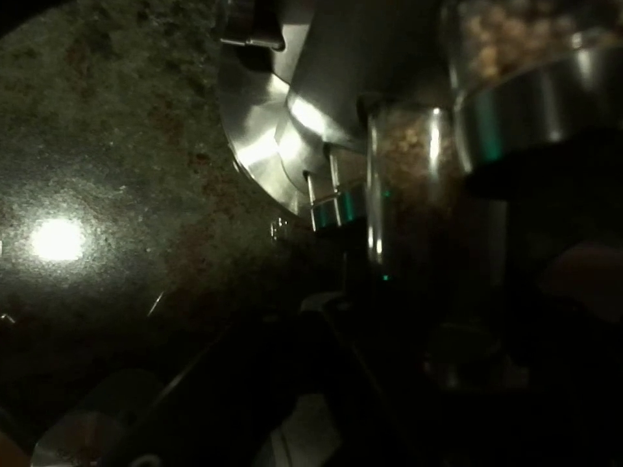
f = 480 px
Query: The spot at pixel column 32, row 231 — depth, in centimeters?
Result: From the viewpoint of this photo, the spot at pixel column 32, row 231 is 29.4 cm away.
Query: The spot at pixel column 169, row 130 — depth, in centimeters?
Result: From the viewpoint of this photo, the spot at pixel column 169, row 130 is 31.0 cm away.
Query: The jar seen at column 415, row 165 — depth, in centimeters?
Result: From the viewpoint of this photo, the jar seen at column 415, row 165 is 13.4 cm away.
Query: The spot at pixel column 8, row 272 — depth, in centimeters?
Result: From the viewpoint of this photo, the spot at pixel column 8, row 272 is 29.1 cm away.
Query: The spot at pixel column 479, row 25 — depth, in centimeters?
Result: From the viewpoint of this photo, the spot at pixel column 479, row 25 is 8.6 cm away.
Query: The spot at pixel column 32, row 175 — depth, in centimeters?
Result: From the viewpoint of this photo, the spot at pixel column 32, row 175 is 29.6 cm away.
